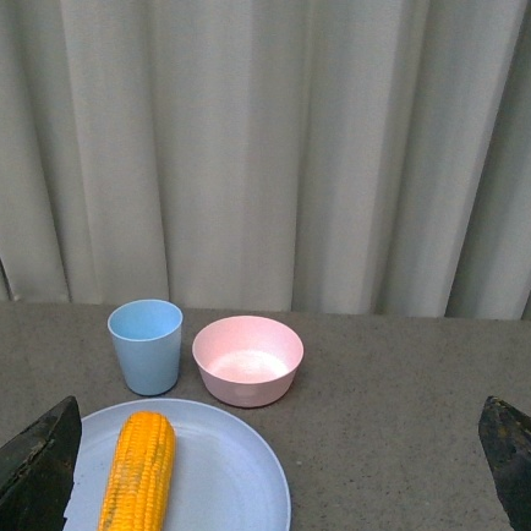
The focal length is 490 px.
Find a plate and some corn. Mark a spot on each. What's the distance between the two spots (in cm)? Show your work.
Plate: at (225, 529), depth: about 38.7 cm
Corn: at (138, 480), depth: about 37.6 cm
Difference in the image plane: about 8.0 cm
Depth difference = 38.7 - 37.6 = 1.1 cm
Total distance = sqrt(difference in the image plane^2 + depth difference^2) = sqrt(8.0^2 + 1.1^2) = 8.1 cm
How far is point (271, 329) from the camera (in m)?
0.577
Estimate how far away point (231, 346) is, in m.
0.585
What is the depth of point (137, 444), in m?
0.405
